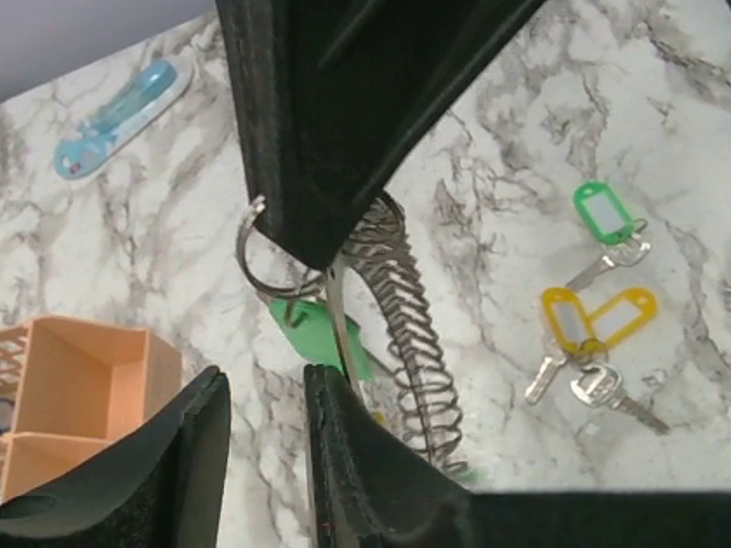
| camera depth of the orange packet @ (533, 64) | Can't see any orange packet |
| pixel of the green key | (301, 335) |
| the point at (268, 411) distance from lens | 44.6 cm |
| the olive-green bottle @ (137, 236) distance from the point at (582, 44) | Not in frame |
